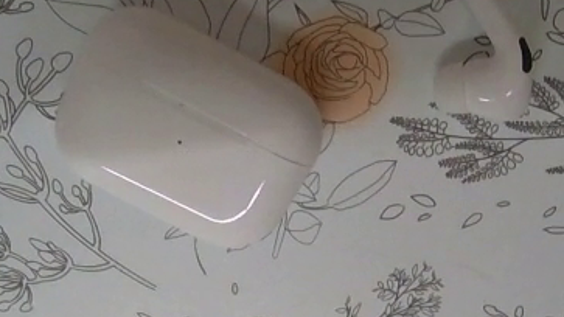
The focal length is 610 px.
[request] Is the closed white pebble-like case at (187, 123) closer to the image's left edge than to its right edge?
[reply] yes
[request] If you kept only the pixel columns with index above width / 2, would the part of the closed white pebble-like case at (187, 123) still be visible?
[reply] no
